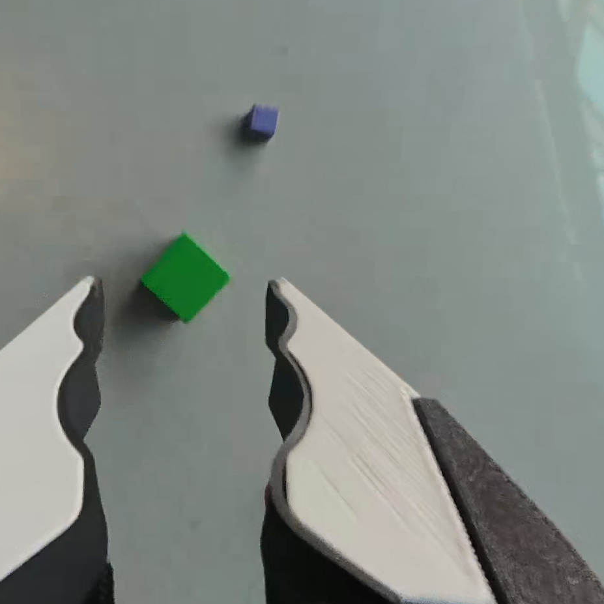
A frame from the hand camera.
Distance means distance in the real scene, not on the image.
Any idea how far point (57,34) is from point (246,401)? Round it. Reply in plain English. Roughly 0.17 m.
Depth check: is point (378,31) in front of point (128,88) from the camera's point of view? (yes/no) no
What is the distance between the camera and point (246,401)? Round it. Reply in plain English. Approximately 0.22 m.
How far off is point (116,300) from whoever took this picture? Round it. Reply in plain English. Estimated at 0.20 m.
